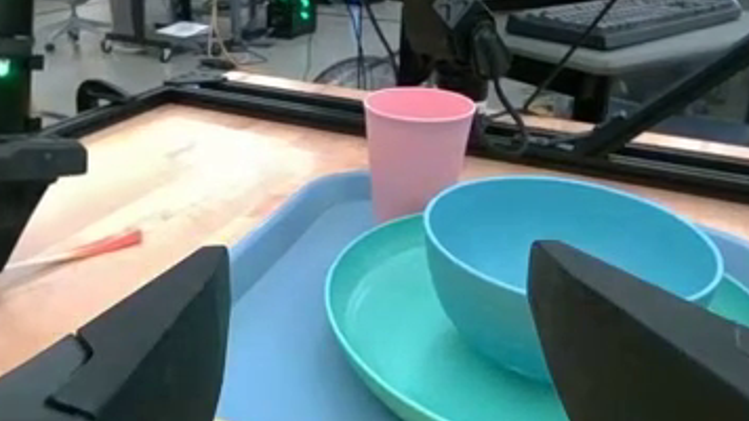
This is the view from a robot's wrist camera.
- Moving forward 0.1 m along where it's aimed, does the hand stay short of the teal bowl at column 489, row 215? Answer yes or no.
= Yes.
- Left/right offset of the teal bowl at column 489, row 215 with respect to the end effector? I need it in metres.
= 0.102 to the right
